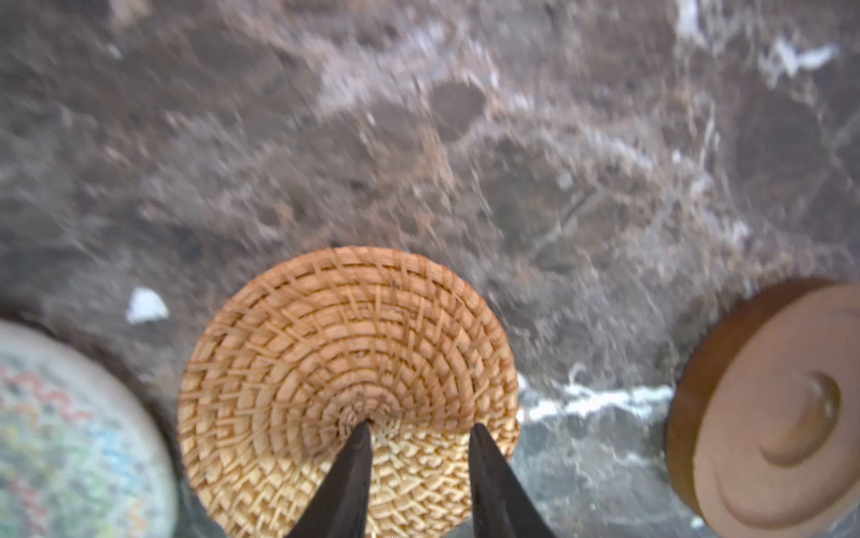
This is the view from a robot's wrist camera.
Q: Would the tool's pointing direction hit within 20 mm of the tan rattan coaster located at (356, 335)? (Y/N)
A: N
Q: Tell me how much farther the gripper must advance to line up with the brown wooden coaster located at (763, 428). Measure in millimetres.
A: 18
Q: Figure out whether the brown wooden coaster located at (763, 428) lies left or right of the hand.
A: right
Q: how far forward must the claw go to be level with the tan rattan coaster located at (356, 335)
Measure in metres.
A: 0.010
